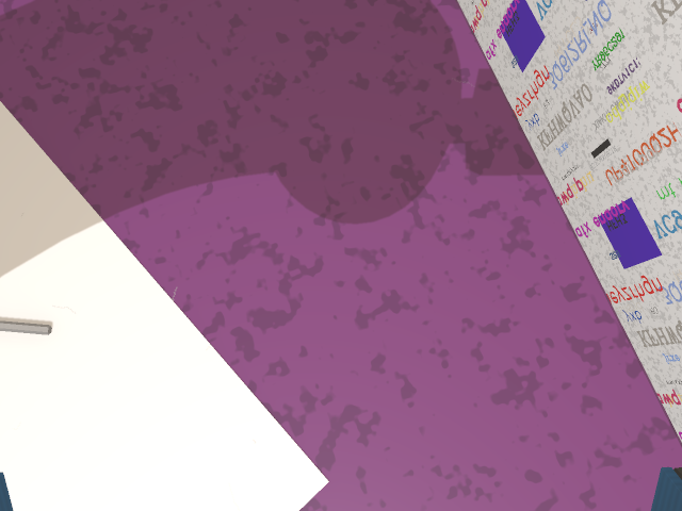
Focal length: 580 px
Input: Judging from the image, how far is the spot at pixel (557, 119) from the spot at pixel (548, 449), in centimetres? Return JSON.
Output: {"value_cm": 50.1}
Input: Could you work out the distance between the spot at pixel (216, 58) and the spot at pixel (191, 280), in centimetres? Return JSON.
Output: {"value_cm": 10.7}
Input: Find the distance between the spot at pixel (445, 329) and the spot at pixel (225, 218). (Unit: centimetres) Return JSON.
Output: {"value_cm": 10.8}
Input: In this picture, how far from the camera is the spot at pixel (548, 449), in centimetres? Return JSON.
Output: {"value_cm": 24.1}
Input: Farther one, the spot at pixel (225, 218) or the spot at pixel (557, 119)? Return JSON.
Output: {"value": "spot at pixel (557, 119)"}
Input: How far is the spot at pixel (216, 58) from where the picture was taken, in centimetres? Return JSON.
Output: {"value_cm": 27.4}
